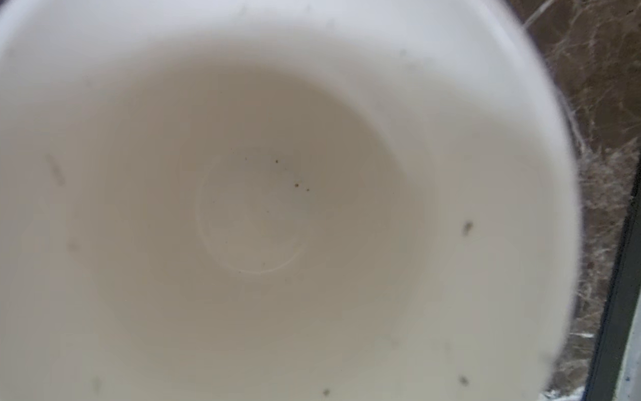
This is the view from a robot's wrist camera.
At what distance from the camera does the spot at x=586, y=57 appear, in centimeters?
16.9 cm
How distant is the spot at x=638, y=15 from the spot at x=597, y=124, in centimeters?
4.2 cm
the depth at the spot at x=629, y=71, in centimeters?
17.3 cm
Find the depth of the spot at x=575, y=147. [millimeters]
174 mm
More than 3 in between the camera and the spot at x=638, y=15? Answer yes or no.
Yes
